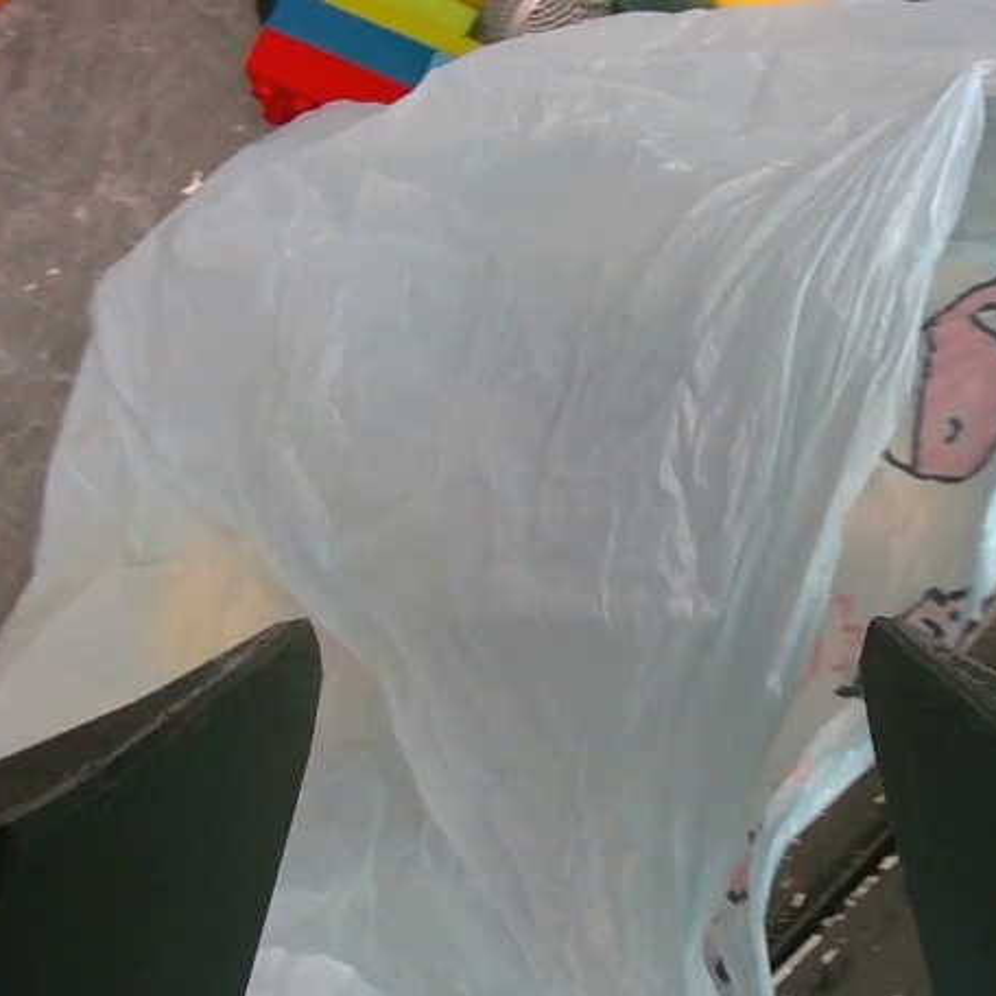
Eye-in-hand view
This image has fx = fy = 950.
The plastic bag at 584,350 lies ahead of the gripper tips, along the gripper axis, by 37 mm.
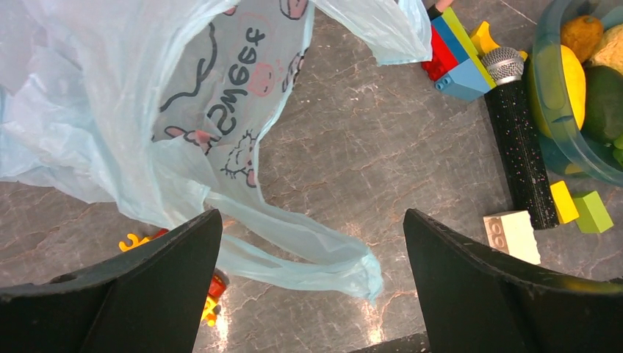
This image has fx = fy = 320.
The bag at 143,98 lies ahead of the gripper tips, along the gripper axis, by 70 mm.
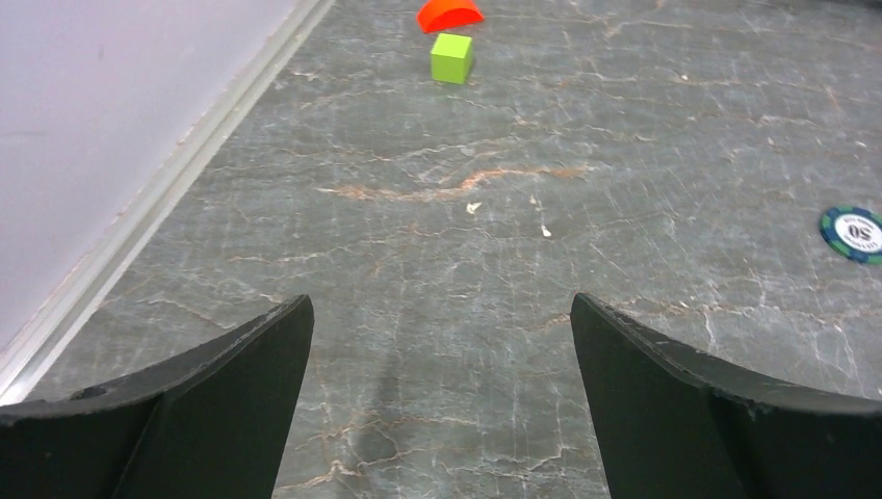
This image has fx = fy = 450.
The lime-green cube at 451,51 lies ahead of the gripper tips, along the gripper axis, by 238 mm.
